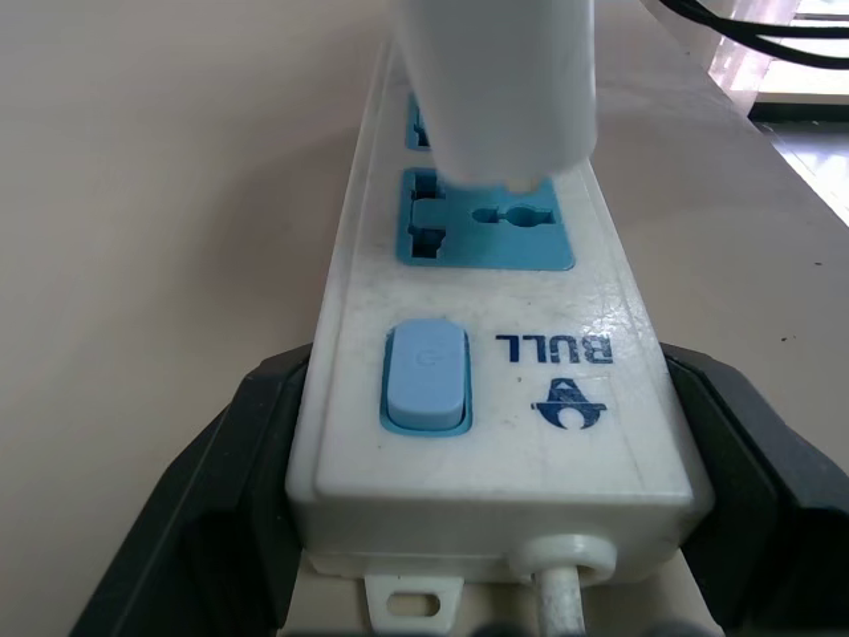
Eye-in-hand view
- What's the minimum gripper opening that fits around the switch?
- Roughly 0.4 inches.
